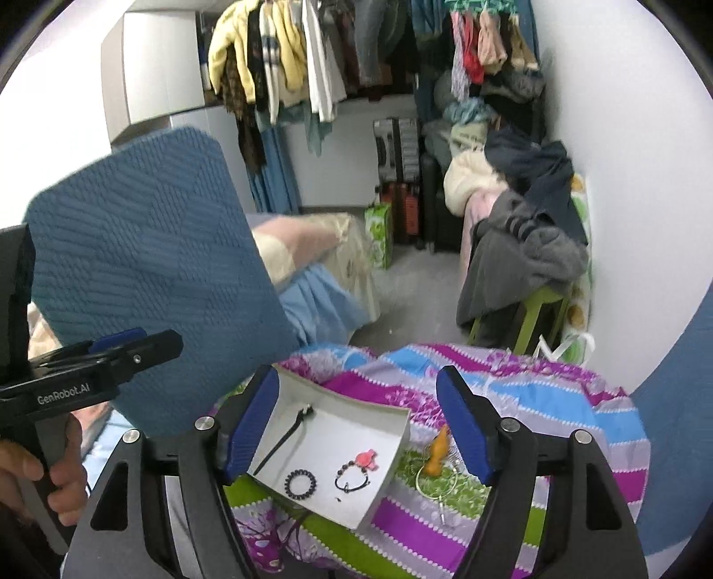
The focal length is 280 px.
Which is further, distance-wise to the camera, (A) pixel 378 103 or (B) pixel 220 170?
(A) pixel 378 103

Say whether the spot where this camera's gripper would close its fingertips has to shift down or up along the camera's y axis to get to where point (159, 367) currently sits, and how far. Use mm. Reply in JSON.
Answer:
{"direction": "down", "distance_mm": 58}

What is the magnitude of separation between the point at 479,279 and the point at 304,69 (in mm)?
1360

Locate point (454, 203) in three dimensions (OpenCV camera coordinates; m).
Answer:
(0.479, -0.447, 1.195)

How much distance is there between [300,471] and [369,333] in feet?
2.874

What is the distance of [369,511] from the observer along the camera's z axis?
0.254m

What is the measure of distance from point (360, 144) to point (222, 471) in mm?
2365

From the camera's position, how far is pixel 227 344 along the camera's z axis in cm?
40.8

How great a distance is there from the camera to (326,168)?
227.6 cm

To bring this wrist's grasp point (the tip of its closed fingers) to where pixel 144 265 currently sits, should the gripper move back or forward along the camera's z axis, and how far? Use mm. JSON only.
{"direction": "forward", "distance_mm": 140}

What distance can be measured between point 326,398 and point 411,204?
147.4cm

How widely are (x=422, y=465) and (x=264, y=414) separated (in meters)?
0.376

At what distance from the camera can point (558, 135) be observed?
877 millimetres

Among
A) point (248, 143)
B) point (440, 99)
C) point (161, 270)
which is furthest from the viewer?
point (248, 143)

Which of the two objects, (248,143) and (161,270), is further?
(248,143)

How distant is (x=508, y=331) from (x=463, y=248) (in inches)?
17.11

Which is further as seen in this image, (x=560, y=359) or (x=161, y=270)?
(x=560, y=359)

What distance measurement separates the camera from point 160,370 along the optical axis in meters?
0.295

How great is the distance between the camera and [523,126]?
100.2 centimetres

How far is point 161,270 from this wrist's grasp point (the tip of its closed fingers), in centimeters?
30.9

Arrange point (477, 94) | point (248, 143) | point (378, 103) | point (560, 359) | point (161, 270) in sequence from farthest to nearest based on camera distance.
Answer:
point (378, 103) → point (248, 143) → point (477, 94) → point (560, 359) → point (161, 270)

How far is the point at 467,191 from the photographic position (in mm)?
1069

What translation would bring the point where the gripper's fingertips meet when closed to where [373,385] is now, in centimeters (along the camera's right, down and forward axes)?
(3.5, 13.1, 37.3)

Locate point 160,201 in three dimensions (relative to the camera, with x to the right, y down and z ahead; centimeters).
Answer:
(-25.8, -12.7, 28.1)

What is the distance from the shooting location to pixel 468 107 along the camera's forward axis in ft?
3.674

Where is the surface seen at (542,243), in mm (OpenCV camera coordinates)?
(528, -151, 627)

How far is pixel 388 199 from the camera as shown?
1.657m
